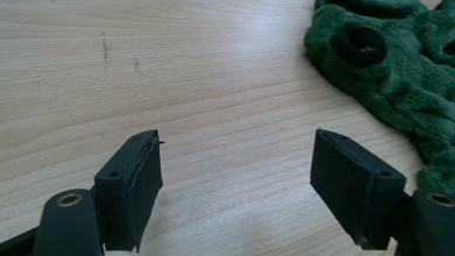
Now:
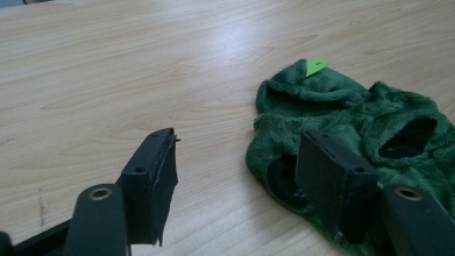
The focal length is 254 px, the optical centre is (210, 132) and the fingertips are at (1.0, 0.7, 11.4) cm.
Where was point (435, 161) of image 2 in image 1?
out of view
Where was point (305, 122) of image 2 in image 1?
[366, 20]
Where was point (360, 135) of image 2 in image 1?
[420, 41]
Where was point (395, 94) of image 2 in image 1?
out of view
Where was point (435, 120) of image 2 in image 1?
out of view
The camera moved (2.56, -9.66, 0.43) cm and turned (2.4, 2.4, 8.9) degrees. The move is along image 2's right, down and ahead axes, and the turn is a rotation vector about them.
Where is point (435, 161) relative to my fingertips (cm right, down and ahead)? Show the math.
Same point in image 1: out of view, so can't triangulate
Depth by eye ≈ 19.7 cm
Right of the camera ≈ 17.7 cm
Down from the camera ≈ 2.2 cm
Offset = (right, down, depth) - fingertips = (17.7, 2.2, 19.7) - (1.0, 0.7, 11.4) = (16.7, 1.5, 8.3) cm
Between the fingers? no
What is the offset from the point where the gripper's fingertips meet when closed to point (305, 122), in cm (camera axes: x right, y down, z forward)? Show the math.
Same point in image 1: (366, 20)
Lens distortion: small
Corrected for the turn = (366, 20) rotated by (-2.4, -2.4, -8.9) degrees = (332, 14)
Shift in y = 14 - 122 = -108 px
Pixels from centre = 14 - 132 = -118 px
Depth = (focal length × move down - pixels from centre × move ahead) / shift = (254 × (-9.66) - (-118) × 0.43) / (-108) = (-2453.64 - (-50.74)) / (-108) = -2402.9 / (-108) = 22.2 cm
Right of the camera = (x - centre x) × depth / focal length = (305 - 210) × 22.2 / 254 = 8.3 cm
Down from the camera = (y - centre y) × depth / focal length = (122 - 132) × 22.2 / 254 = -0.9 cm
Offset = (right, down, depth) - fingertips = (8.3, -0.9, 22.2) - (1.0, 0.7, 11.4) = (7.3, -1.6, 10.8) cm
Between the fingers? no
